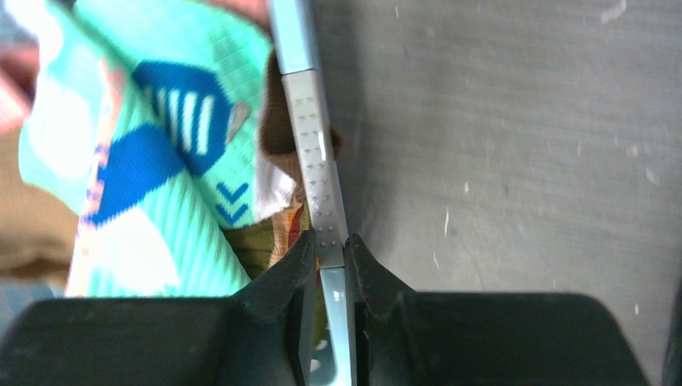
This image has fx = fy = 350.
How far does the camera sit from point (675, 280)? 20 centimeters
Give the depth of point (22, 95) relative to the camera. 17 centimeters
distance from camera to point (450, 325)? 3 centimeters
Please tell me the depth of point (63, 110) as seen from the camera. 15 centimeters
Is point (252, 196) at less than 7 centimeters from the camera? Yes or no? No
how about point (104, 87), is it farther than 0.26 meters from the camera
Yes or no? No
